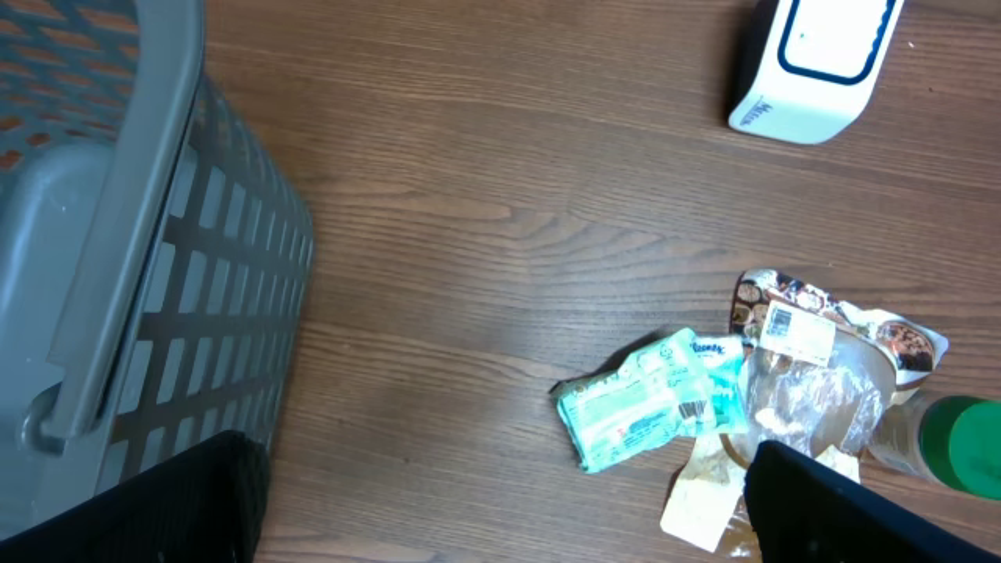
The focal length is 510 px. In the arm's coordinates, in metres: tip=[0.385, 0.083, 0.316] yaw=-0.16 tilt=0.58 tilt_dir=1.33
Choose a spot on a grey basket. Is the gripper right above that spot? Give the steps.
Grey basket: at (158, 224)
Going straight down, the gripper lands at: (481, 370)
Gap right in the picture ≈ -0.103 m
Gap up in the picture ≈ 0.058 m
Picture right, in the arm's axes = (cos(yaw), sin(yaw)) = (cos(-0.16), sin(-0.16)) = (0.987, -0.159)
Picture up, in the arm's axes = (-sin(yaw), cos(yaw)) = (0.159, 0.987)
Move = gap right × picture right + gap up × picture up = -0.103 × (0.987, -0.159) + 0.058 × (0.159, 0.987) = (-0.092, 0.074) m
Goal = tip + move = (0.385, 0.083) + (-0.092, 0.074) = (0.293, 0.157) m
Length of the move = √((-0.092)² + 0.074²) = 0.118 m
Lined up (within 0.02 m)? 0.118 ≥ 0.02, so no
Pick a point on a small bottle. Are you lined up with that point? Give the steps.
Small bottle: at (936, 443)
Going straight down, the gripper lands at: (481, 370)
Gap right in the picture ≈ 0.315 m
Gap up in the picture ≈ -0.045 m
Picture right, in the arm's axes = (cos(yaw), sin(yaw)) = (cos(-0.16), sin(-0.16)) = (0.987, -0.159)
Picture up, in the arm's axes = (-sin(yaw), cos(yaw)) = (0.159, 0.987)
Move = gap right × picture right + gap up × picture up = 0.315 × (0.987, -0.159) + (-0.045) × (0.159, 0.987) = (0.304, -0.095) m
Goal = tip + move = (0.385, 0.083) + (0.304, -0.095) = (0.689, -0.012) m
Length of the move = √(0.304² + (-0.095)²) = 0.318 m
Lined up (within 0.02 m)? 0.318 ≥ 0.02, so no
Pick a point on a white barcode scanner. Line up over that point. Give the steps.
White barcode scanner: at (818, 39)
Going straight down, the gripper lands at: (481, 370)
Gap right in the picture ≈ 0.248 m
Gap up in the picture ≈ 0.248 m
Picture right, in the arm's axes = (cos(yaw), sin(yaw)) = (cos(-0.16), sin(-0.16)) = (0.987, -0.159)
Picture up, in the arm's axes = (-sin(yaw), cos(yaw)) = (0.159, 0.987)
Move = gap right × picture right + gap up × picture up = 0.248 × (0.987, -0.159) + 0.248 × (0.159, 0.987) = (0.284, 0.205) m
Goal = tip + move = (0.385, 0.083) + (0.284, 0.205) = (0.669, 0.288) m
Length of the move = √(0.284² + 0.205²) = 0.350 m
Lined up to begin with (within 0.02 m)? 0.350 ≥ 0.02, so no
